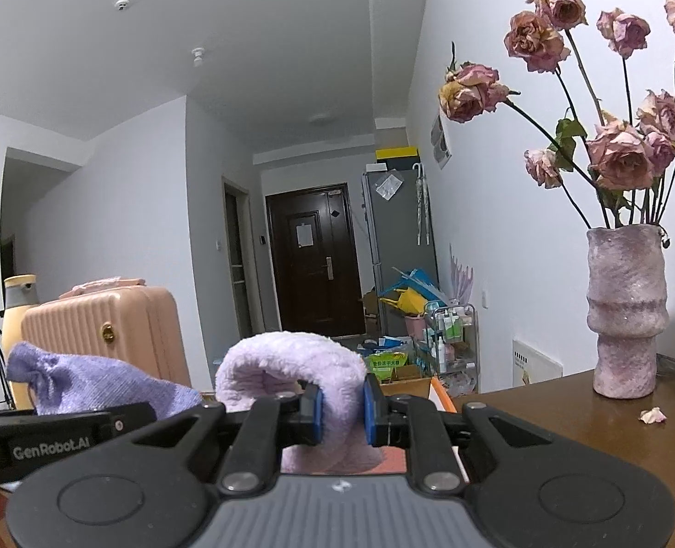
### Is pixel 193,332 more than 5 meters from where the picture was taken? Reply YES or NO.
NO

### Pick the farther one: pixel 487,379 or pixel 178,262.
pixel 178,262

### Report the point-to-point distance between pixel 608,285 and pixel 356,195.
4.60 meters

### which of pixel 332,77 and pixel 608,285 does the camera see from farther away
pixel 332,77

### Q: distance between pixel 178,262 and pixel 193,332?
0.61 meters

